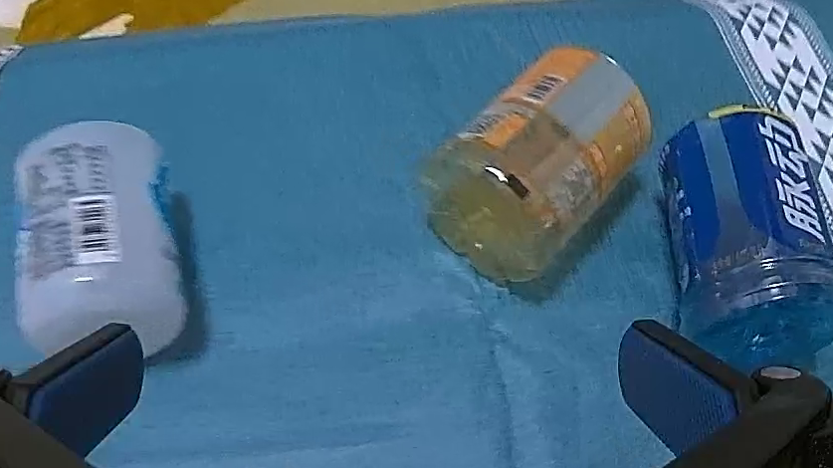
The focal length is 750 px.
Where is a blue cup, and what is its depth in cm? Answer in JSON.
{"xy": [748, 227], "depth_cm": 23.2}
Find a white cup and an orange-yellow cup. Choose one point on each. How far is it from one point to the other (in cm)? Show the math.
White cup: at (97, 233), depth ≈ 23.1 cm
Orange-yellow cup: at (539, 163), depth ≈ 24.8 cm
Gap across the image ≈ 14.8 cm
Depth gap = 24.8 - 23.1 = 1.7 cm
Distance = sqrt(gap across the image^2 + depth gap^2) = sqrt(14.8^2 + 1.7^2) = 14.9 cm
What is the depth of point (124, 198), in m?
0.244
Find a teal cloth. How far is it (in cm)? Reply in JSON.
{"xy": [316, 366], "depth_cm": 26.4}
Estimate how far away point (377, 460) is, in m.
0.244
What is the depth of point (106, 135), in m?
0.259
